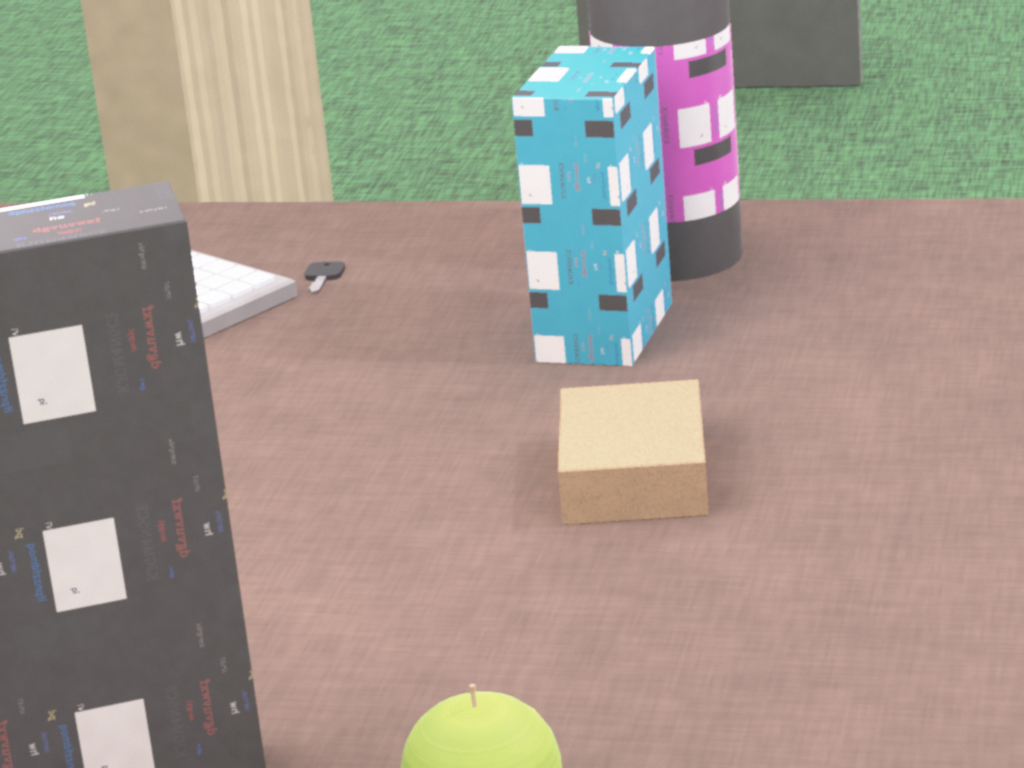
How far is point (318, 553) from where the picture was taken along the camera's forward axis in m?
1.417

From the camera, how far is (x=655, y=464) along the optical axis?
4.614 ft

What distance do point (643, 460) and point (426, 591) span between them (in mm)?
136

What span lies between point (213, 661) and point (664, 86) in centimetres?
62.6

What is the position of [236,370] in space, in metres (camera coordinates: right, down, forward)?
(-0.168, -0.008, 1.650)

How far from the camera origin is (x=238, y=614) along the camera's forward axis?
1162mm

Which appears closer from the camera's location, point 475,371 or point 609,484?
point 609,484

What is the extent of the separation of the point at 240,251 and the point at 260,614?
522 mm

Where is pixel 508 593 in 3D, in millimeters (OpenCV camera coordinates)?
(-2, 105, 1359)

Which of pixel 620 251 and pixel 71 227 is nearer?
pixel 71 227

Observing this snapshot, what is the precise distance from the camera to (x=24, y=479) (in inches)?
43.84

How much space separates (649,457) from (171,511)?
1.154ft

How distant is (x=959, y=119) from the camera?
4.684 metres

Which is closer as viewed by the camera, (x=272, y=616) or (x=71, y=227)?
(x=71, y=227)

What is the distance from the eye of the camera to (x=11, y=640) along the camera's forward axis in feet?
3.738

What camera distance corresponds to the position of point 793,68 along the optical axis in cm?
490.6

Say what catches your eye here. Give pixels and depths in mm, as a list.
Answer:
- box (593,204): 1566 mm

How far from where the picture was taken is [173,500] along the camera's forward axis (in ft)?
3.721
